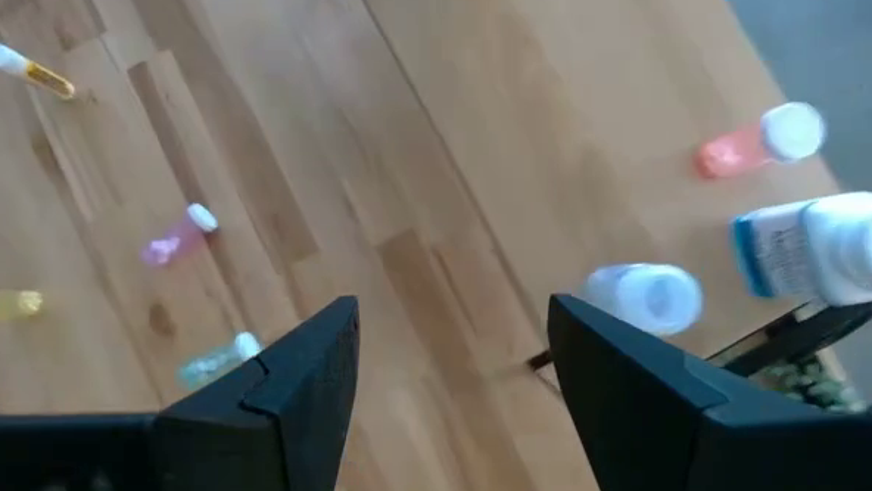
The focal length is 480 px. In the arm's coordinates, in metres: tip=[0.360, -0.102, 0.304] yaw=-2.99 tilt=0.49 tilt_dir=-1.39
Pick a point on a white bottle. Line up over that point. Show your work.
White bottle: at (804, 241)
Spot straight below the gripper: (434, 297)
Error right in the picture ≈ 0.171 m
Error up in the picture ≈ 0.028 m
Picture right, in the arm's axes = (cos(yaw), sin(yaw)) = (cos(-2.99), sin(-2.99)) = (-0.989, -0.151)
Picture up, in the arm's axes = (-sin(yaw), cos(yaw)) = (0.151, -0.989)
Move = error right × picture right + error up × picture up = 0.171 × (-0.989, -0.151) + 0.028 × (0.151, -0.989) = (-0.165, -0.054) m
Goal = tip + move = (0.360, -0.102) + (-0.165, -0.054) = (0.195, -0.156) m
Length of the move = √((-0.165)² + (-0.054)²) = 0.174 m
Lined up before moving (within 0.02 m)? 0.174 ≥ 0.02, so no
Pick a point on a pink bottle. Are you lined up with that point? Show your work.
Pink bottle: at (781, 140)
Spot straight below the gripper: (434, 297)
Error right in the picture ≈ 0.159 m
Error up in the picture ≈ 0.075 m
Picture right, in the arm's axes = (cos(yaw), sin(yaw)) = (cos(-2.99), sin(-2.99)) = (-0.989, -0.151)
Picture up, in the arm's axes = (-sin(yaw), cos(yaw)) = (0.151, -0.989)
Move = error right × picture right + error up × picture up = 0.159 × (-0.989, -0.151) + 0.075 × (0.151, -0.989) = (-0.146, -0.098) m
Goal = tip + move = (0.360, -0.102) + (-0.146, -0.098) = (0.214, -0.200) m
Length of the move = √((-0.146)² + (-0.098)²) = 0.176 m
Lined up (within 0.02 m)? 0.176 ≥ 0.02, so no
